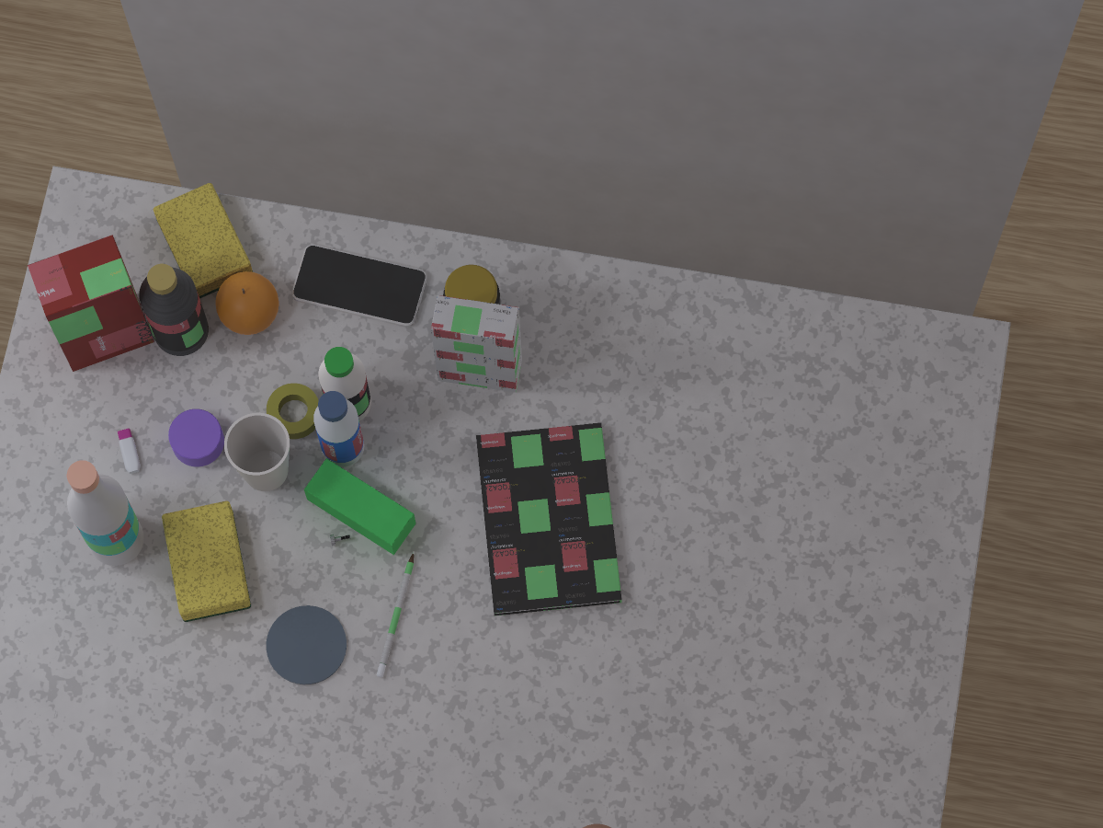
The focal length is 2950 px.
Next: pixel (x=32, y=118) or the cylinder near (x=196, y=437), which is closer to the camera? Answer: The cylinder near (x=196, y=437)
Next: the bottle near (x=346, y=378) or pixel (x=305, y=199), which is closer to the camera? Answer: The bottle near (x=346, y=378)
Next: pixel (x=203, y=294) or pixel (x=1032, y=224), which is closer to the camera? Answer: Pixel (x=203, y=294)
